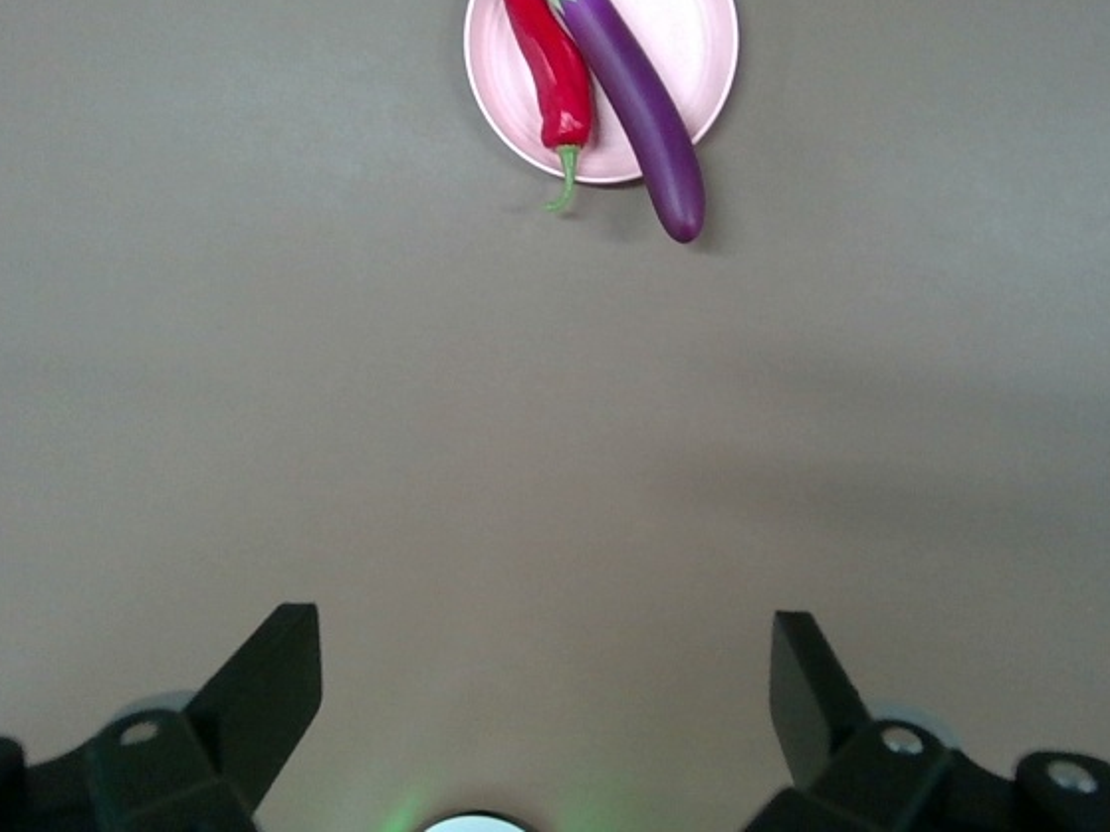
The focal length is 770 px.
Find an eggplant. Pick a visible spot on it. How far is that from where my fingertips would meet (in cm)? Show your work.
Where the fingertips would meet: pixel (546, 655), depth ~ 16.4 cm
Eggplant: pixel (621, 68), depth ~ 52.6 cm
Ahead = object depth - fingertip depth = 52.6 - 16.4 = 36.2 cm
Right of the fingertips ~ 2.8 cm
Down from the fingertips ~ -26.6 cm
Straight-line distance = sqrt(ahead**2 + right**2 + down**2) = sqrt(36.2**2 + 2.8**2 + (-26.6)**2) = 45.0 cm
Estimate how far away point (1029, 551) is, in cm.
63.5
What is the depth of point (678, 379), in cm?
62.3
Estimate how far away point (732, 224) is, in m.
0.601
